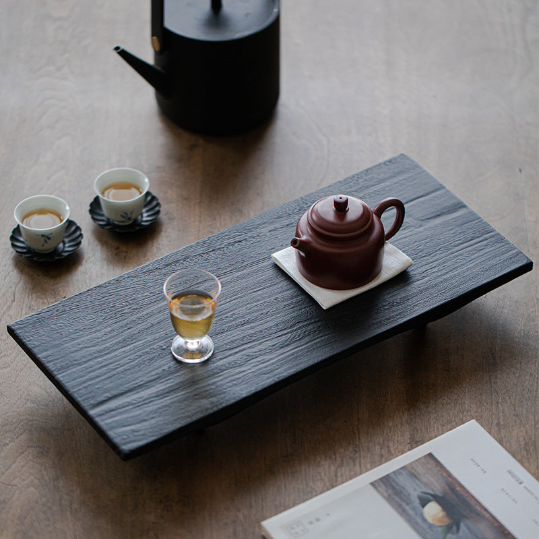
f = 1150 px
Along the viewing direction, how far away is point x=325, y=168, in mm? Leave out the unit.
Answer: 1373
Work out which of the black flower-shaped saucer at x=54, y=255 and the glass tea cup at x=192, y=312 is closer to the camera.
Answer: glass tea cup
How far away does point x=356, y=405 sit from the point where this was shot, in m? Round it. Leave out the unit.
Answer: 1.10
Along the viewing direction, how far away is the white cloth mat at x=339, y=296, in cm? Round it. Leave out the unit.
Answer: 109
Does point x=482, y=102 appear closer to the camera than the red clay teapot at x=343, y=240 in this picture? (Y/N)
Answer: N
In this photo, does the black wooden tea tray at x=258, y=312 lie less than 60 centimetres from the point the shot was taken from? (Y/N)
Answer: N
